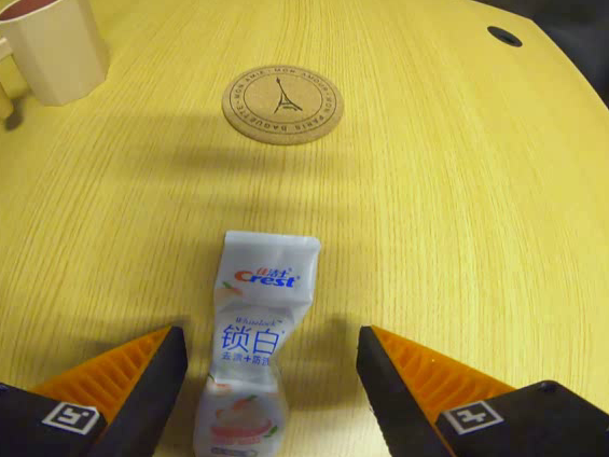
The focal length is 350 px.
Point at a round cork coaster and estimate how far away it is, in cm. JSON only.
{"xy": [280, 102], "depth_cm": 26.0}
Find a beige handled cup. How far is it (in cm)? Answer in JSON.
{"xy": [50, 40], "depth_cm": 20.3}
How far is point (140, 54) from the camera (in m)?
0.304
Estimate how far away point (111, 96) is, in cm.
26.8
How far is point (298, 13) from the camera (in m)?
0.357
